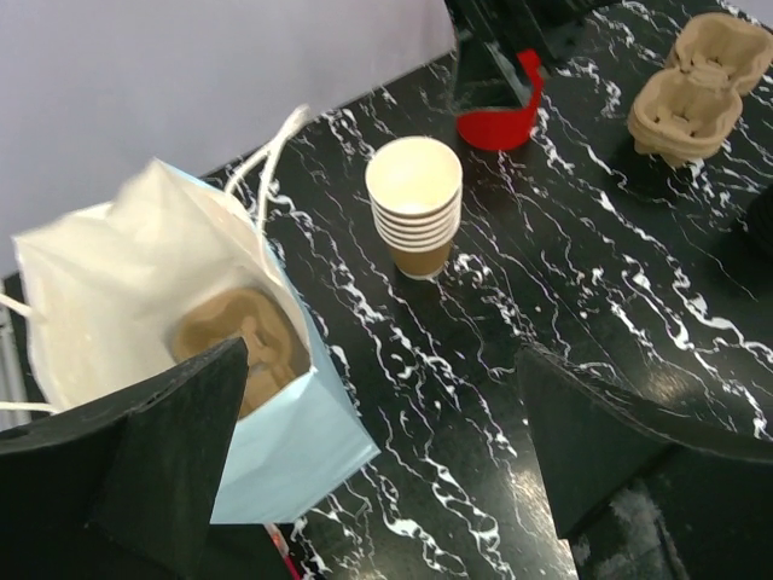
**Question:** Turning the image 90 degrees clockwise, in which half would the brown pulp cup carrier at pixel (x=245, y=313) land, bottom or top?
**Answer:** Top

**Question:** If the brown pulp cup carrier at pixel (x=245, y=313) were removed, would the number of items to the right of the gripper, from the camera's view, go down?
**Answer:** No

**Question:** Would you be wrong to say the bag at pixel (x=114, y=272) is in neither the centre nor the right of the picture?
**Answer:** No

